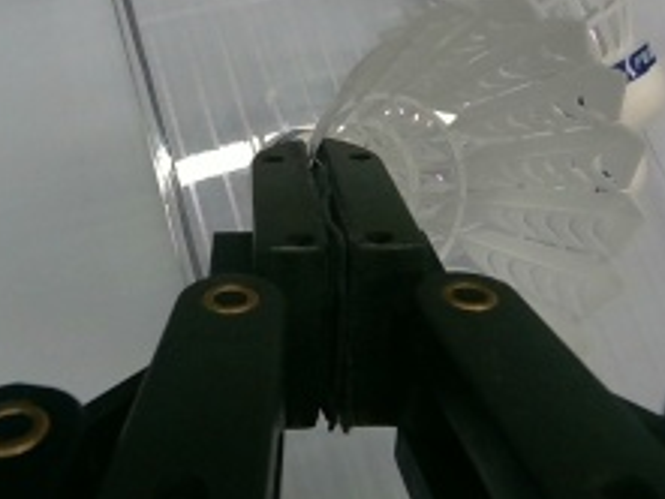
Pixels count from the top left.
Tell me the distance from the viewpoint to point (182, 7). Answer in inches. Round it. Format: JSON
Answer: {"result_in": 8}
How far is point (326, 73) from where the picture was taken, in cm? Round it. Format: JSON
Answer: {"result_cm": 21}
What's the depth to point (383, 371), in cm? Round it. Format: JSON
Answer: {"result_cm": 9}
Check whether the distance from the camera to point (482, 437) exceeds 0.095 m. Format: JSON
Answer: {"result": false}
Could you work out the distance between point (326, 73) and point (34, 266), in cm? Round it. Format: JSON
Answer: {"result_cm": 11}
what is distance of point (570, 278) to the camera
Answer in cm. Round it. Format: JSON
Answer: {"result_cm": 16}
